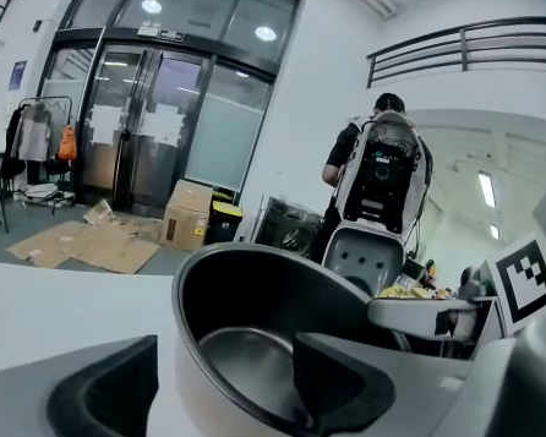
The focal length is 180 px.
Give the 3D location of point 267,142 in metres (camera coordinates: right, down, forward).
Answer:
(-0.048, -1.001, 2.419)

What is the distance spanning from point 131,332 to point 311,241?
6.810 feet

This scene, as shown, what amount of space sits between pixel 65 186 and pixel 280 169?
3147mm

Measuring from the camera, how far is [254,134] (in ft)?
8.561

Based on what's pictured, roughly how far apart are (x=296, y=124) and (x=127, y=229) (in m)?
2.558

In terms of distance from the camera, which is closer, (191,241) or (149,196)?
(191,241)

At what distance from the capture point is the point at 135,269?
1198mm

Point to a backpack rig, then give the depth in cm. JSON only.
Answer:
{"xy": [383, 170], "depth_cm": 74.0}

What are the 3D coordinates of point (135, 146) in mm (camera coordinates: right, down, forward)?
(-1774, -1055, 2005)

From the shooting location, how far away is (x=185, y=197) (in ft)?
6.545

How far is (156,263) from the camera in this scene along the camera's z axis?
141.4 centimetres

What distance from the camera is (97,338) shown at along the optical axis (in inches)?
5.34

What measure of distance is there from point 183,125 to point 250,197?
4.423 ft

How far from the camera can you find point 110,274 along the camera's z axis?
0.250 metres

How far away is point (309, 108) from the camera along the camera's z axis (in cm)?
247.8

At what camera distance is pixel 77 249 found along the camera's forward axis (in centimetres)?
104.3

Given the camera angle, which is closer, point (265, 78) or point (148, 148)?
point (148, 148)

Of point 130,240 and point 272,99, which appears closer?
point 130,240
